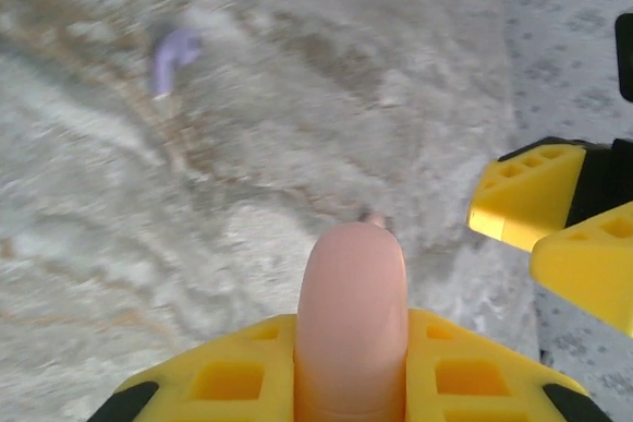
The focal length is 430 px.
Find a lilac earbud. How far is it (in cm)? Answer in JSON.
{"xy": [178, 49], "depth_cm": 18.6}
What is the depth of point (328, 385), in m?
0.066
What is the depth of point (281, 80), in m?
0.249
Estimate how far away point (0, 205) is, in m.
0.141
